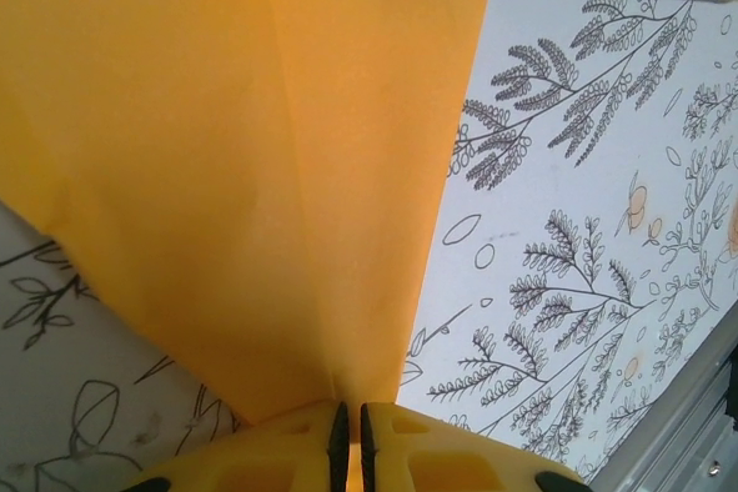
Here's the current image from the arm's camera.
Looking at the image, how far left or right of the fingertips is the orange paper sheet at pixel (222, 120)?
left: 1.8 centimeters

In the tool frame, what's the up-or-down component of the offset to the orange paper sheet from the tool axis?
up: 5.9 centimeters

